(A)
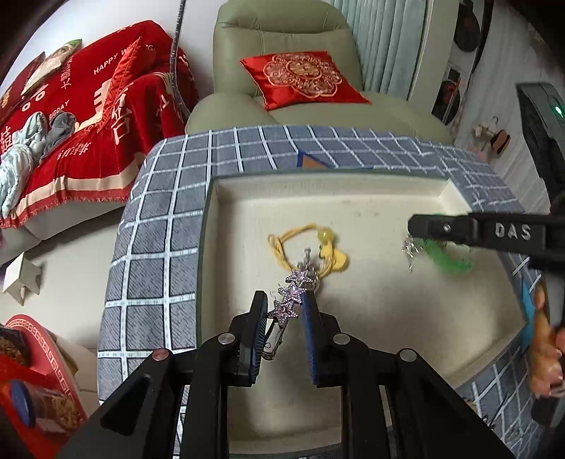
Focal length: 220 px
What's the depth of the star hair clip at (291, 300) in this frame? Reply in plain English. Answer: Estimated at 12.8 cm.
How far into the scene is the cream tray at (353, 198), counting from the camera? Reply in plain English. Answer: I'd estimate 21.9 cm.
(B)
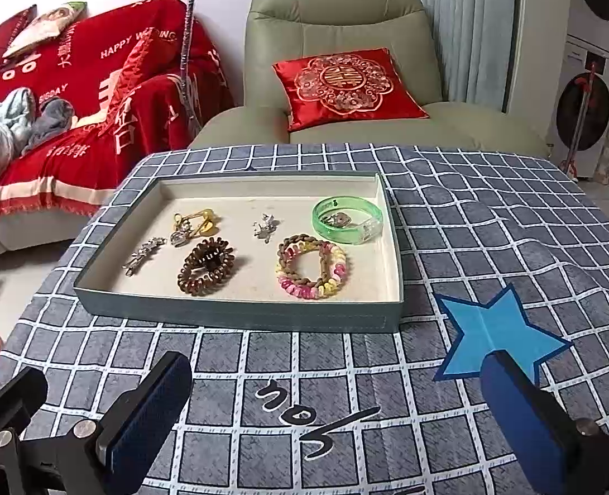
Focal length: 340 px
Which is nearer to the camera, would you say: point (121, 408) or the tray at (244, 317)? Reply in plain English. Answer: It's point (121, 408).
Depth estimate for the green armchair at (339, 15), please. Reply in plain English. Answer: Estimated at 111.6 cm.
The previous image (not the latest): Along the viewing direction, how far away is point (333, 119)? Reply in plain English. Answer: It's 57.2 cm away.
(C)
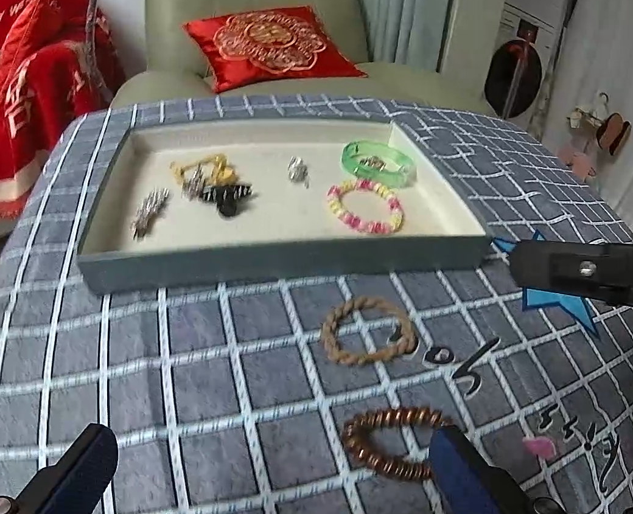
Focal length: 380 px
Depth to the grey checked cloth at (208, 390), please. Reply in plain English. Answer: Looks like 18.1 cm.
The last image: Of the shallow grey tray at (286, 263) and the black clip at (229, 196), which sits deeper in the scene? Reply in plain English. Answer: The more distant is the black clip.
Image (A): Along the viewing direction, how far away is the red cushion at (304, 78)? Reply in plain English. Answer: Looks like 63.3 cm.
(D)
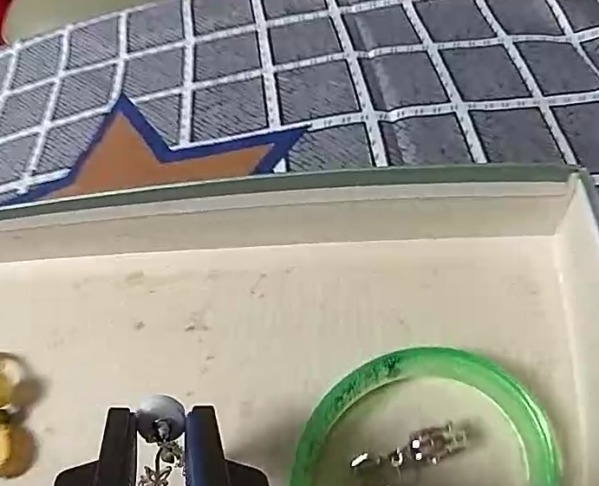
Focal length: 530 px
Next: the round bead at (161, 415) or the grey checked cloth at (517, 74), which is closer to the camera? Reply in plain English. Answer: The round bead.
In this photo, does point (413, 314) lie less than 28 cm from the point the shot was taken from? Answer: Yes.
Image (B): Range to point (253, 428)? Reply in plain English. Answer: The camera is 20.0 cm from point (253, 428).
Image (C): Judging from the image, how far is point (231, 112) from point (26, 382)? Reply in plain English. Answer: That's roughly 40.8 cm.
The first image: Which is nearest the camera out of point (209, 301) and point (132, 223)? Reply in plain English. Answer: Point (209, 301) sits closer.
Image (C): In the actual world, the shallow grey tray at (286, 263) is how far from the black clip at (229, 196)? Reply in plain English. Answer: Best guess: 8.6 cm.
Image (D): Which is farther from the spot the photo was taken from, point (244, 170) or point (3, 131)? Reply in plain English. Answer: Looks like point (3, 131).
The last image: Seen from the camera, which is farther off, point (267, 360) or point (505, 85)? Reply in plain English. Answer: The farther one is point (505, 85).
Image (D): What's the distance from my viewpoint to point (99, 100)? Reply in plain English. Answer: Around 25.2 cm.
